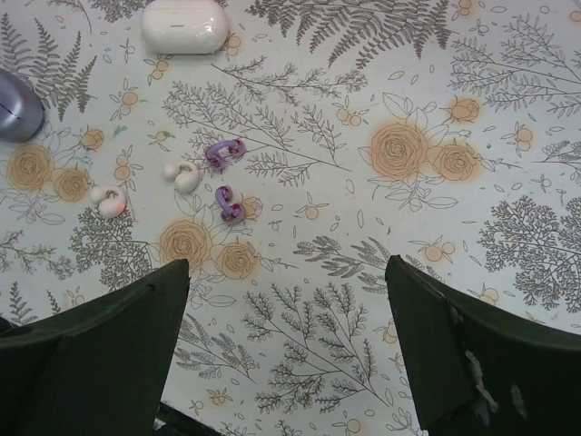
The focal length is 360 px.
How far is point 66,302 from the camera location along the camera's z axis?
269 mm

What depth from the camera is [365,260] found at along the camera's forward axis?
25.1cm

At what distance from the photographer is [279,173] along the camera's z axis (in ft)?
0.868

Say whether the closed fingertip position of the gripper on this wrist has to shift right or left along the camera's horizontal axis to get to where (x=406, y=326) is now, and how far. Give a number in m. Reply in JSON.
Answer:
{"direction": "right", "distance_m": 0.042}

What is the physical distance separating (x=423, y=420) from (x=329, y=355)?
0.462ft

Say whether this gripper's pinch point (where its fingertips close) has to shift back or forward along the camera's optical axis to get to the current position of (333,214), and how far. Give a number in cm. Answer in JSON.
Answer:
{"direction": "forward", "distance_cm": 10.8}

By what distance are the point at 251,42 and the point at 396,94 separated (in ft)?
0.392

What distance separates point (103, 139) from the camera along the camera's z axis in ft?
0.923

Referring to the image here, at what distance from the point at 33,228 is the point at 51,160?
5.6 cm

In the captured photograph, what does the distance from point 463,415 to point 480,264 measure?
18.3 centimetres

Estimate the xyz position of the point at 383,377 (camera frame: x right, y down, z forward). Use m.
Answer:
(0.063, 0.106, 0.241)

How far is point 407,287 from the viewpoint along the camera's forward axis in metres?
0.124

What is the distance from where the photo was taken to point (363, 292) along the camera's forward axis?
24.9cm

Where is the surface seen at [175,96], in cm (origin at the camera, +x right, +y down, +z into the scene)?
(-9.1, -9.8, 27.9)

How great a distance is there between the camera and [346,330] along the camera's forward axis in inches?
9.74

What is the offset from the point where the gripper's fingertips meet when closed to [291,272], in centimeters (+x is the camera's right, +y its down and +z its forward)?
(0.2, 1.7, 10.6)

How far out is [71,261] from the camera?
272mm

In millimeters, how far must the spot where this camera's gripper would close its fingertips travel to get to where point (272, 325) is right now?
117

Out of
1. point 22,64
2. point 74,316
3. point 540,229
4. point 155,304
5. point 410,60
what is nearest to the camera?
point 74,316

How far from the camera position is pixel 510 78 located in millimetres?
256

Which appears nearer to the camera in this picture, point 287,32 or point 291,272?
point 291,272

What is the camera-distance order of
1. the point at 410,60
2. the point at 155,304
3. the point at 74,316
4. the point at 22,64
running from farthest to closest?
the point at 22,64
the point at 410,60
the point at 155,304
the point at 74,316

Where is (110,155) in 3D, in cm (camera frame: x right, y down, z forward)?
(-14.2, -5.2, 27.9)

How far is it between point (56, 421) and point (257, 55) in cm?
26.8

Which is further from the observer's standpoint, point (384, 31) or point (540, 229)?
point (384, 31)

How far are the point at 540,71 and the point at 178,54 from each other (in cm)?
27.0

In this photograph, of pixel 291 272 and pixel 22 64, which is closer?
pixel 291 272
